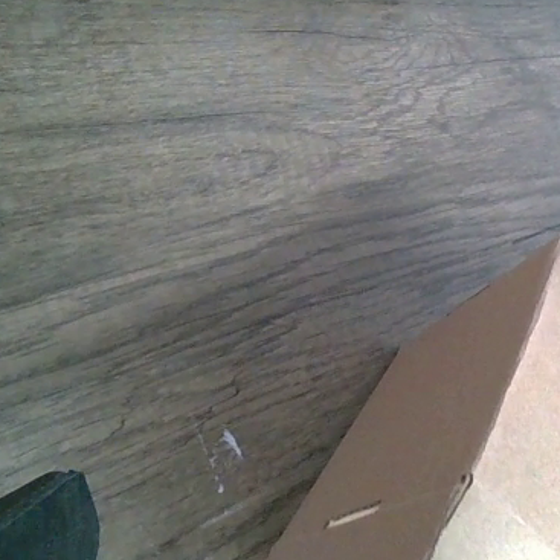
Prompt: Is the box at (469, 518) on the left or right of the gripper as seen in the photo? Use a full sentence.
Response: To line up with the box at (469, 518), the gripper must shift right.

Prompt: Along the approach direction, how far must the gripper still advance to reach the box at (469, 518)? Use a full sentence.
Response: Counting only the direction the gripper points, the box at (469, 518) is ahead of the jaw tips by 0.026 m.

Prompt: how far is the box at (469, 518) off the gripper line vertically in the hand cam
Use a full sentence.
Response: In gripper coordinates, the vertical delta from the gripper's pointing axis to the box at (469, 518) is 0.030 m down.

